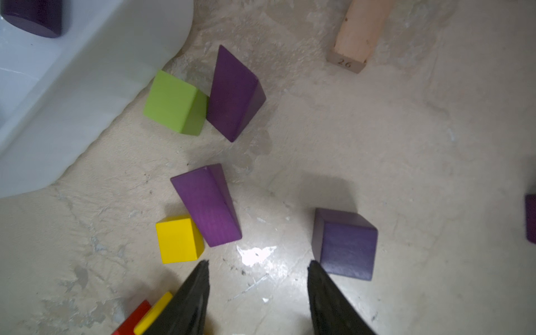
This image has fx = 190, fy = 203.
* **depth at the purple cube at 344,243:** 11 cm
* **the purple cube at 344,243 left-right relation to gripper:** right
